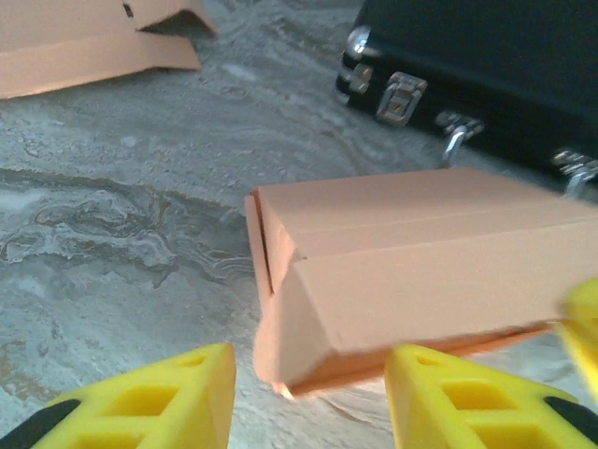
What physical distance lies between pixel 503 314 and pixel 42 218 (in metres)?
0.25

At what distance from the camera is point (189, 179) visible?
10.07 inches

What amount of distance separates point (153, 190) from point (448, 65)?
0.22 metres

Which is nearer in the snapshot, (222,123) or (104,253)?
(104,253)

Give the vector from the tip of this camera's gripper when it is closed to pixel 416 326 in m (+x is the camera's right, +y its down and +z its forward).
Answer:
(0.028, -0.009, 0.001)

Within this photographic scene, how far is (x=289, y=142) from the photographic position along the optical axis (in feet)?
0.94

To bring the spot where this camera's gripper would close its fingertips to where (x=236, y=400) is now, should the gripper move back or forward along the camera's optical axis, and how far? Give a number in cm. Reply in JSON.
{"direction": "forward", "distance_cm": 9.8}

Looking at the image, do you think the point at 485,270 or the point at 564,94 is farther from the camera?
the point at 564,94

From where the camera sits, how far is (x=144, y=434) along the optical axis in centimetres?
5.6

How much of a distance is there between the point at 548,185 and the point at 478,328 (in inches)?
10.38

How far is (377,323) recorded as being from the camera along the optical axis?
9.4 centimetres

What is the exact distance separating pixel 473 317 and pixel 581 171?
24.5 centimetres

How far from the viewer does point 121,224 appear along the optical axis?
232 mm

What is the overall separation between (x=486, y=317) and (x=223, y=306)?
153mm

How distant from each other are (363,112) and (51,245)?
0.25m

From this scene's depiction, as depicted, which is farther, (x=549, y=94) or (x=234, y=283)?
(x=549, y=94)

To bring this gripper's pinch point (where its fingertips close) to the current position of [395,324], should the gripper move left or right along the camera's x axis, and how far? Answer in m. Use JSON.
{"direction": "right", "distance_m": 0.022}

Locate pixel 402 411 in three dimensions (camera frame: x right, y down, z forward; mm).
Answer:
(21, 40, 79)

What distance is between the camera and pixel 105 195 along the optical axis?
0.24 metres

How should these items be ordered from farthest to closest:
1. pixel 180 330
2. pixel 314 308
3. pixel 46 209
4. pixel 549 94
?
1. pixel 549 94
2. pixel 46 209
3. pixel 180 330
4. pixel 314 308

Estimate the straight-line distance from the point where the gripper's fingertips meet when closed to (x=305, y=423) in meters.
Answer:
0.12

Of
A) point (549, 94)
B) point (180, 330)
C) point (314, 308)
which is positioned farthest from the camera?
point (549, 94)

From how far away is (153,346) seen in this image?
199mm

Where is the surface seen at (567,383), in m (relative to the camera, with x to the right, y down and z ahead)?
(0.159, 0.095, 0.219)

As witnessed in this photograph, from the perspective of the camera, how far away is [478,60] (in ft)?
0.86

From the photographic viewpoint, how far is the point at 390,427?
0.638 ft

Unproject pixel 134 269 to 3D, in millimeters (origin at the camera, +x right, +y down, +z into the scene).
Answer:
(-101, 27, 218)
